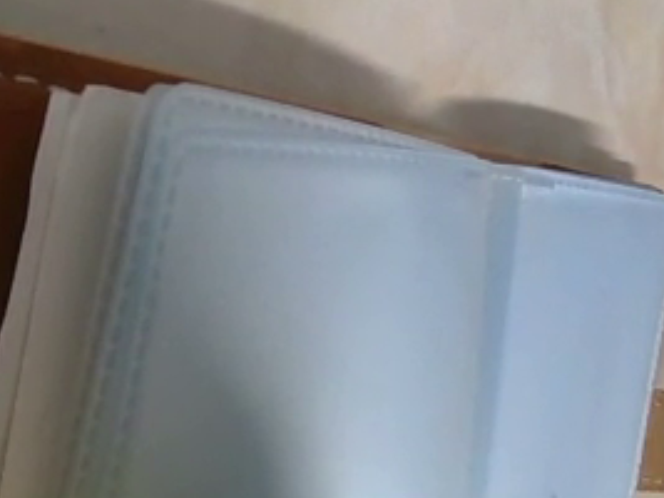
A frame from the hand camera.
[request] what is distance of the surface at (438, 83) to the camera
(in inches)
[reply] About 5.1 inches
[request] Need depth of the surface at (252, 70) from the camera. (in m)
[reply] About 0.102 metres
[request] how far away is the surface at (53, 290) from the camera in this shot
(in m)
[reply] About 0.077 metres
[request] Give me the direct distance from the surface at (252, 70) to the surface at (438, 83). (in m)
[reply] About 0.037 metres
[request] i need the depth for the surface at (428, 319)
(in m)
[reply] About 0.115 metres
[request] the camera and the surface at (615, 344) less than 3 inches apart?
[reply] No
